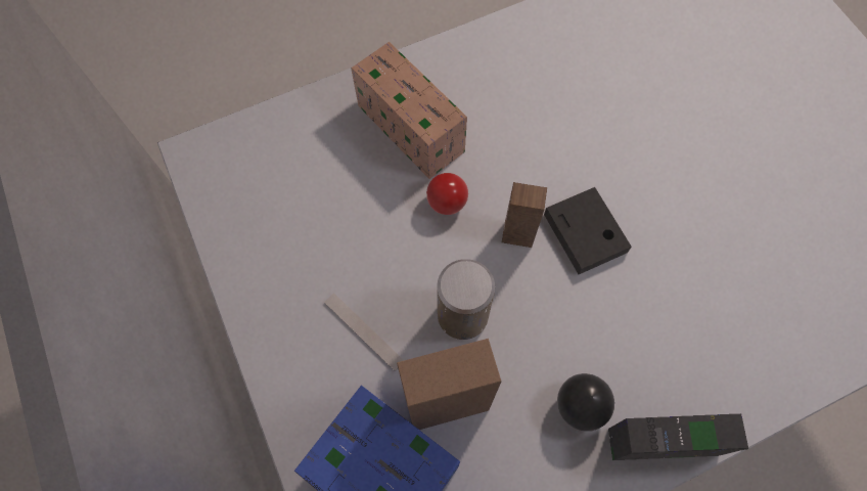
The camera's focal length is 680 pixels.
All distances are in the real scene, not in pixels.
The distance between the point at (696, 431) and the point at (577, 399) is 13.0 cm.
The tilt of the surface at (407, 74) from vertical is 90°.
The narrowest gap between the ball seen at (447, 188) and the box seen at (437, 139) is 1.6 cm.
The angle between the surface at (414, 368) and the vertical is 90°.
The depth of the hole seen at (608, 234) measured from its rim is 1.8 cm.
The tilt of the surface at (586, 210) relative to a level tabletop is 0°.
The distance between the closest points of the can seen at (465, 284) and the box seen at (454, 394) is 4.7 cm.
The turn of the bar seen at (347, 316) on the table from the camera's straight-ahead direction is 45°.
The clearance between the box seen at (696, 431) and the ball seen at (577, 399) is 0.8 cm.
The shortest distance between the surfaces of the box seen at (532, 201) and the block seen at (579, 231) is 2.0 cm.
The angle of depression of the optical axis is 68°.
